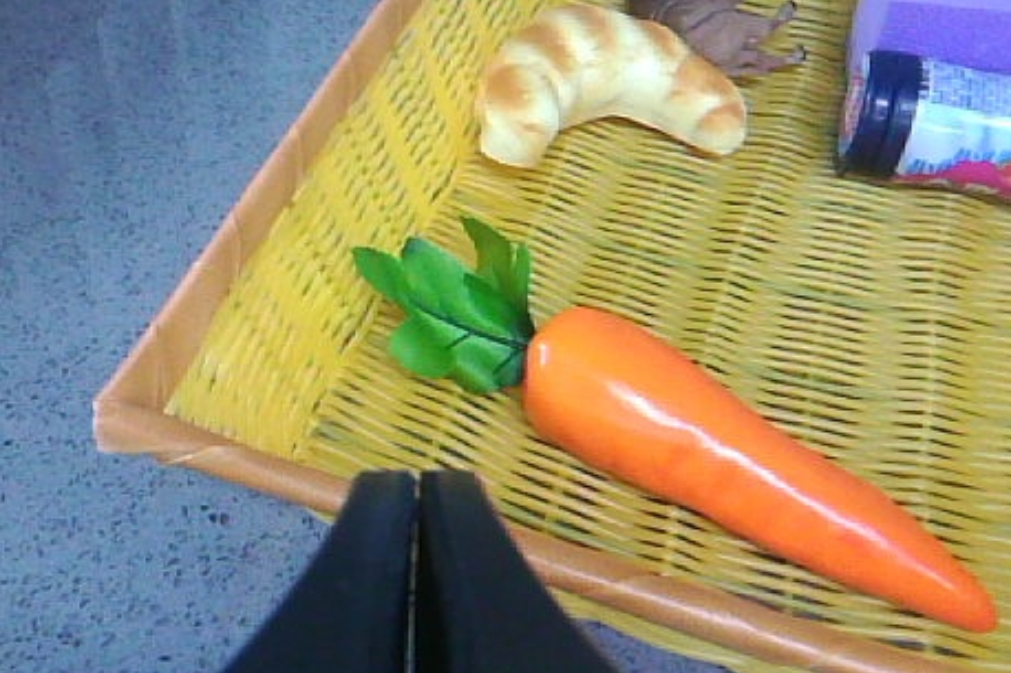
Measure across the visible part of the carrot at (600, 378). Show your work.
Real size ≈ 19.0 cm
Edges: (357, 249), (975, 577)
Apparent size = √((975 − 357)² + (577 − 249)²) = 700 px
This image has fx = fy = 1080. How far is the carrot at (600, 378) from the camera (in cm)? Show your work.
Depth = focal length × real size / apparent size = 1080 × 19.0 / 700 = 29.3 cm
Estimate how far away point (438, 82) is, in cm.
40.1
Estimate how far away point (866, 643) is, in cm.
22.2
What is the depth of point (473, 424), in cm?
32.8
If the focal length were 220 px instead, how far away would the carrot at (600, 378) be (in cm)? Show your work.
Depth = focal length × real size / apparent size = 220 × 19.0 / 700 = 6.0 cm
